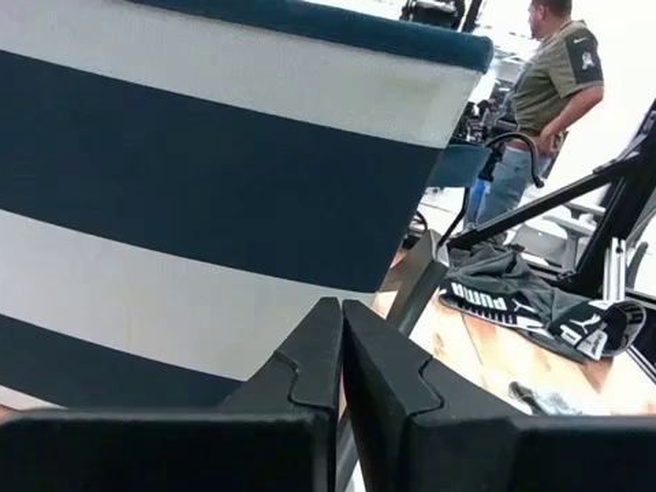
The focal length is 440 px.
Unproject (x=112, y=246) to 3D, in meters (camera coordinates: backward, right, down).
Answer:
(-0.194, -0.097, 0.000)

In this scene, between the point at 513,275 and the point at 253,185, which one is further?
the point at 513,275

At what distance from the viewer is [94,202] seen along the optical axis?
0.598 ft

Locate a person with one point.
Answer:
(552, 82)

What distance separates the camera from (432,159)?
0.170m

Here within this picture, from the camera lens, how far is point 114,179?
175 millimetres

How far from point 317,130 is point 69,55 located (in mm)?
92

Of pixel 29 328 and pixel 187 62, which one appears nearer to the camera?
pixel 187 62

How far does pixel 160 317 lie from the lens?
0.707 ft

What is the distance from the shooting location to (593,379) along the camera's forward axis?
1.697ft

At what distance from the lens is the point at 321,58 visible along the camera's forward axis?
15.2 centimetres

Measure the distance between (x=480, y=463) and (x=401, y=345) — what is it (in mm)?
38

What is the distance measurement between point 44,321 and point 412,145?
0.208m

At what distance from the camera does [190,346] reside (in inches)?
8.85

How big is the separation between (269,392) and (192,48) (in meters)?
0.129

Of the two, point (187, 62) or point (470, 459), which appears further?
point (187, 62)

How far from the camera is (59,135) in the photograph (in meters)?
0.166

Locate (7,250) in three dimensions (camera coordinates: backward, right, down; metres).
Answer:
(-0.202, -0.154, 0.002)
